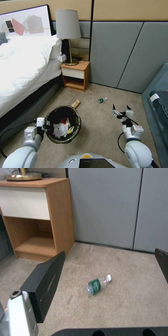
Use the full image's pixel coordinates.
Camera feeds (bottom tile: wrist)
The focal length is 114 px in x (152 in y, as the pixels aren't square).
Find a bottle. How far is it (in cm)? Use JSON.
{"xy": [96, 284], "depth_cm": 66.3}
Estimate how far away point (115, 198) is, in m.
0.861
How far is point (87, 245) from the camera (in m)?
1.049
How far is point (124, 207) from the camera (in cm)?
87.3
